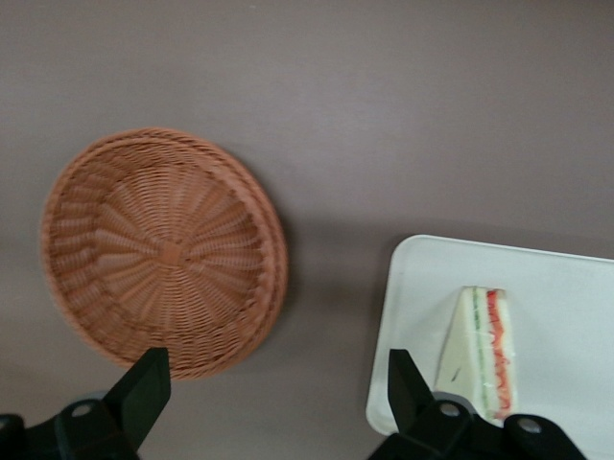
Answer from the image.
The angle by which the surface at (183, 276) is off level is 2 degrees.
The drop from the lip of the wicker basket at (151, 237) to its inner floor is 44 mm.
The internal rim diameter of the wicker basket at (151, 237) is 271 mm.
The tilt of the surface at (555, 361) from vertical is 90 degrees.
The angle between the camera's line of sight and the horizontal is 79 degrees.
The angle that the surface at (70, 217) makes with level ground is 61 degrees.
